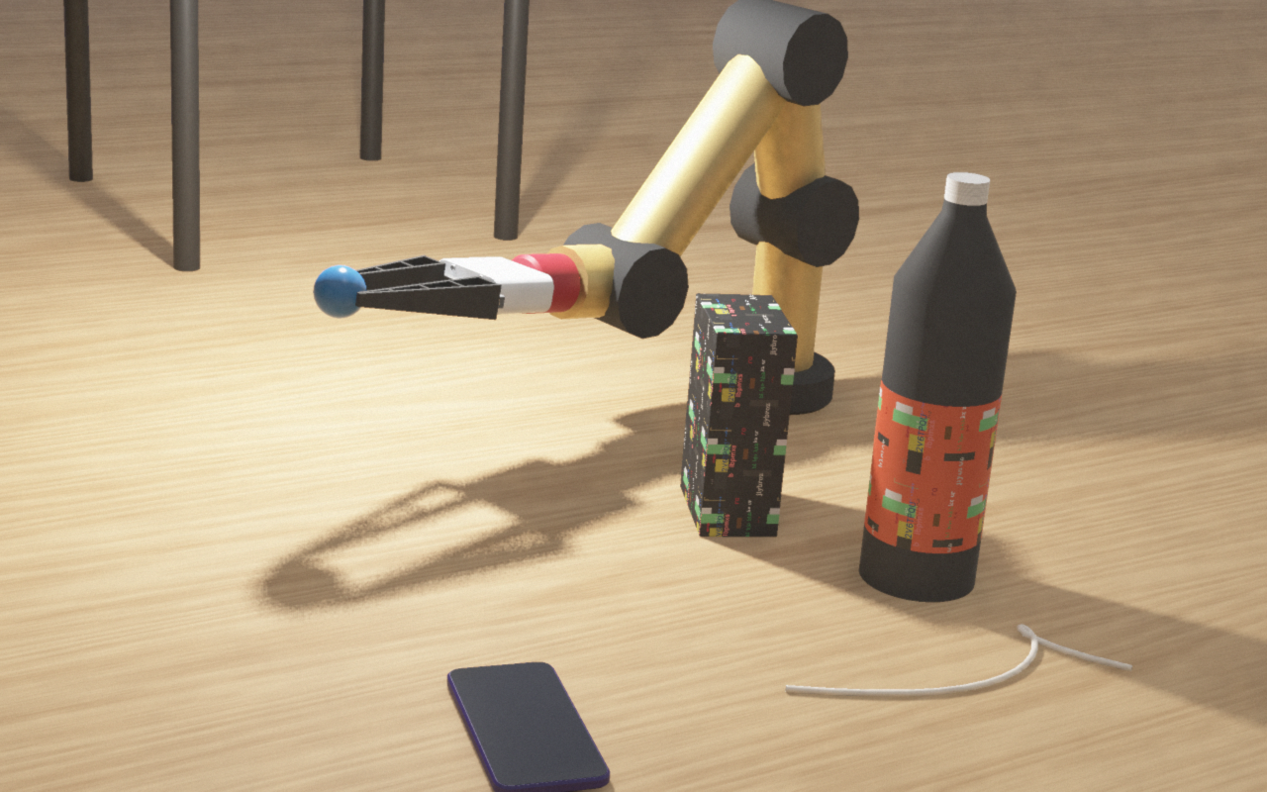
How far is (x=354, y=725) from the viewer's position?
1247mm

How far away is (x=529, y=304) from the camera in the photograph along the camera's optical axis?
158.4cm

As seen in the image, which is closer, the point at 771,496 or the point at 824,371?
the point at 771,496

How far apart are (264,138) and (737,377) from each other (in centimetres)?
132.8

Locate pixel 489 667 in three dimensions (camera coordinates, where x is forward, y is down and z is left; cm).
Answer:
(131.2, 17.9, 9.5)

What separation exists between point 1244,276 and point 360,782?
4.956 feet

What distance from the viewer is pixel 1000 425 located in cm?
182.7

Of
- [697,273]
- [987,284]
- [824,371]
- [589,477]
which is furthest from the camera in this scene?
[697,273]

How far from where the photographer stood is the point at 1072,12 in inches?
163.47

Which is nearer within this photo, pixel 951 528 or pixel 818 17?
pixel 951 528

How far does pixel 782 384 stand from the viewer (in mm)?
1513

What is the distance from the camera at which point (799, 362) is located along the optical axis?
1819 millimetres

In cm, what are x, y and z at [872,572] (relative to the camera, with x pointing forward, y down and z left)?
(148.3, 13.2, -17.8)

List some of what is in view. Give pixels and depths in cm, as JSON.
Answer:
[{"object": "box", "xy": [737, 414], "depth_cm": 151.6}]

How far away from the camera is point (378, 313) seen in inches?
78.96

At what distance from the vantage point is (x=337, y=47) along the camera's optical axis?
3.271 m

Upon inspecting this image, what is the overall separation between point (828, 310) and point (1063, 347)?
9.77 inches

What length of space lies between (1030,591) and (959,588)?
2.46 inches
